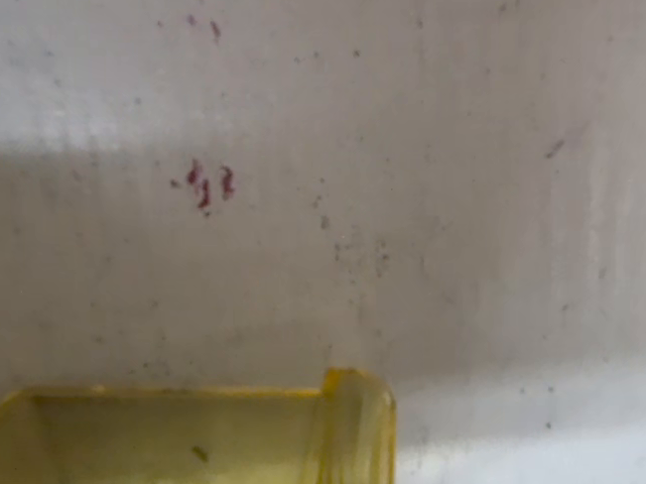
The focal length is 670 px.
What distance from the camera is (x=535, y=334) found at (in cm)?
11.1

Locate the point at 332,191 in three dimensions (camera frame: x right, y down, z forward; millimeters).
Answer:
(2, -7, 98)

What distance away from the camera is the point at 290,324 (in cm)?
10.6

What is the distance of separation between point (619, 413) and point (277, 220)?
7.0cm

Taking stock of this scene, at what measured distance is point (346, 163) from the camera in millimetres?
97

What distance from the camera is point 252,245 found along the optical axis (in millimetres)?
101

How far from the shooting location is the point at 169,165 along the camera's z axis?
0.10 metres

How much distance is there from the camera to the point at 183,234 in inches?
3.90

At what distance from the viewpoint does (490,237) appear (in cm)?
10.3

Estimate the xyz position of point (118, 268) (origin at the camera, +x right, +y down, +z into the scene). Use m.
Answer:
(-0.029, 0.003, 0.100)

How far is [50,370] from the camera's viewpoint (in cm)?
10.6

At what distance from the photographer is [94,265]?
100 millimetres

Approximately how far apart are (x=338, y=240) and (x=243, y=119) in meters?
0.02

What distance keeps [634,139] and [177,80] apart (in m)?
0.07

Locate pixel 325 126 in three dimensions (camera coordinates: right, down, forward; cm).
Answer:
(0.1, -1.6, 9.4)

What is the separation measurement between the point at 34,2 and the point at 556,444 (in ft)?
0.35
